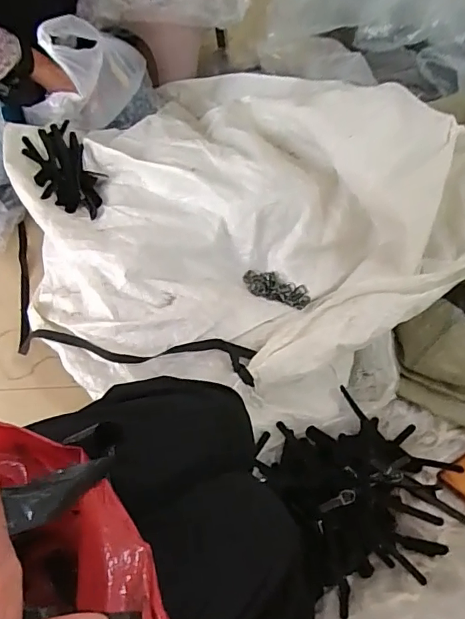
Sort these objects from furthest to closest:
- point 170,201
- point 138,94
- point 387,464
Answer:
point 138,94 > point 170,201 > point 387,464

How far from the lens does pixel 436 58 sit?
3.577 feet

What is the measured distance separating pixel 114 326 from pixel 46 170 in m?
0.332

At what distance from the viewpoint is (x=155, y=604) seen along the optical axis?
0.252 m

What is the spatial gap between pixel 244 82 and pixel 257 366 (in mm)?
677

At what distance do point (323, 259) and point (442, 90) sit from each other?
0.577m

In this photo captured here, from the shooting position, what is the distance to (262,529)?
37.7 centimetres

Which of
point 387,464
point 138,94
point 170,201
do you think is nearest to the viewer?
point 387,464

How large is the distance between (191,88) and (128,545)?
3.391 feet

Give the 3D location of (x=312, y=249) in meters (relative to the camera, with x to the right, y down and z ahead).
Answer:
(0.121, -0.084, 0.787)

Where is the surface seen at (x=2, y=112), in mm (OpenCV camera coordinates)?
(-413, -339, 889)

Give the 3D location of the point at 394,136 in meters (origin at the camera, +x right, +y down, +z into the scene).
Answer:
(0.219, -0.229, 0.719)

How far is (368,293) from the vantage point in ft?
2.129

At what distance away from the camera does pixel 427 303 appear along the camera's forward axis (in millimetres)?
633

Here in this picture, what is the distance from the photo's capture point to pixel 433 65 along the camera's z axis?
1098 mm

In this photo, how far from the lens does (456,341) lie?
66.3cm

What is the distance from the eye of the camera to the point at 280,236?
77.8 centimetres

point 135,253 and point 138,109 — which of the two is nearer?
point 135,253

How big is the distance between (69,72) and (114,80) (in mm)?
127

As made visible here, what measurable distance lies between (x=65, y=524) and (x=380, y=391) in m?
0.517

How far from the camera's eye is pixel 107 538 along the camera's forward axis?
256 millimetres

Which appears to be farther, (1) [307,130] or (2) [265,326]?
(1) [307,130]

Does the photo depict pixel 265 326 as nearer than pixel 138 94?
Yes
